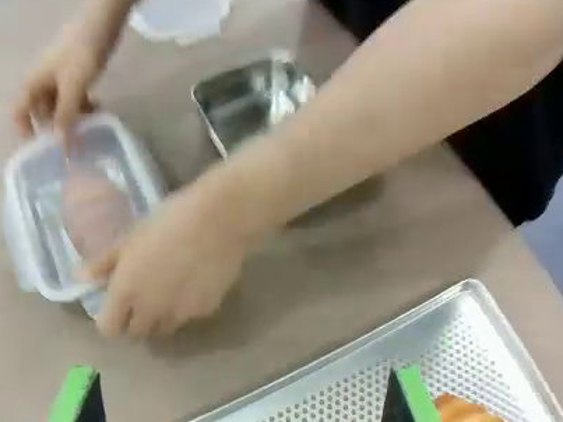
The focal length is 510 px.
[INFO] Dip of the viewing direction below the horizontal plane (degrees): 59 degrees
